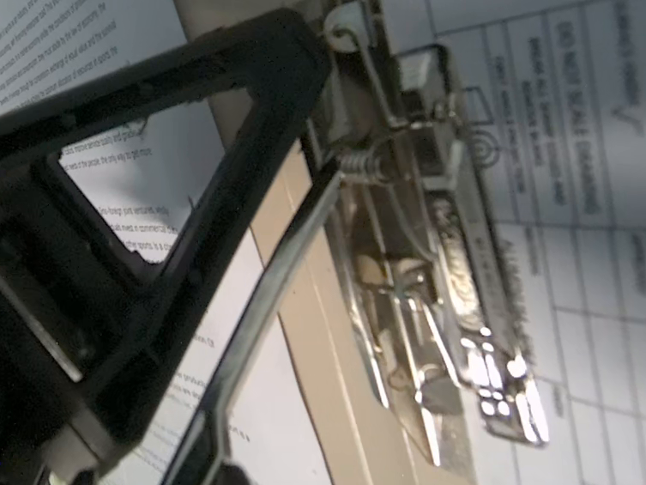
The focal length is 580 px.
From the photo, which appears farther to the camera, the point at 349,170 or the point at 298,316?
the point at 298,316

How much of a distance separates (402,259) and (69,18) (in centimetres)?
13.5

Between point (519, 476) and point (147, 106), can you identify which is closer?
point (147, 106)

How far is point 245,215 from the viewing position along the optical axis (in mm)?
108

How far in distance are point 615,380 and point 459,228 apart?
0.100ft

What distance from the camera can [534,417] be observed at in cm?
12.5

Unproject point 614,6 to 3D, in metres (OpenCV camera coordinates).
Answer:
(0.037, -0.030, 0.089)

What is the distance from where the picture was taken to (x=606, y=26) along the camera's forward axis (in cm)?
9.1

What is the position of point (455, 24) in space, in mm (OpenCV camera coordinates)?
(21, -34, 102)

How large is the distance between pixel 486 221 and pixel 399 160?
18 mm

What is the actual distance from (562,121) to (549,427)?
5.4 centimetres

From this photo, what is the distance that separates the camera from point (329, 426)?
0.561 ft

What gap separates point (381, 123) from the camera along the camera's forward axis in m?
0.118

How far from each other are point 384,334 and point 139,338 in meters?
0.058

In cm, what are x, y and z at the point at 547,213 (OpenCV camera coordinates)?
(3.3, -0.5, 10.7)

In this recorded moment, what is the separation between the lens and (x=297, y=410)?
179 millimetres

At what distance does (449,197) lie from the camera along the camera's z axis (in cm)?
11.6

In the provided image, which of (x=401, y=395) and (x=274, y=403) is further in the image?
(x=274, y=403)

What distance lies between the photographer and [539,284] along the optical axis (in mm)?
113

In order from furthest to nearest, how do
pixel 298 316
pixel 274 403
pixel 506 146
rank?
1. pixel 274 403
2. pixel 298 316
3. pixel 506 146

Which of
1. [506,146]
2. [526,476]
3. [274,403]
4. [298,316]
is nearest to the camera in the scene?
[506,146]

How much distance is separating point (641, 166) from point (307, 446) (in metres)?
0.119

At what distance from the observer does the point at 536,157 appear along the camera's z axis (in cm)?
10.4
